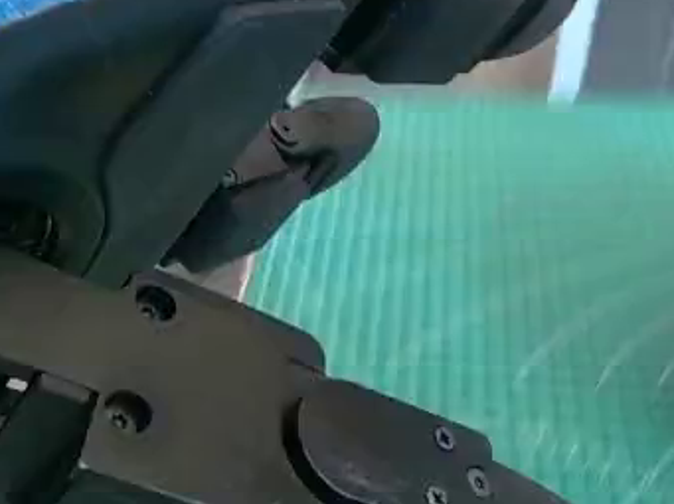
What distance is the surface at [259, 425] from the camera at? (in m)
0.076 m
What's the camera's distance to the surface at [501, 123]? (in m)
0.487 m
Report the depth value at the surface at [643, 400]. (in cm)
33.5 cm
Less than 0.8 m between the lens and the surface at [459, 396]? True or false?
True
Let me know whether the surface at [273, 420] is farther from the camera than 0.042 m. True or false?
True
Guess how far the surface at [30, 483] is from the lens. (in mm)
71 mm
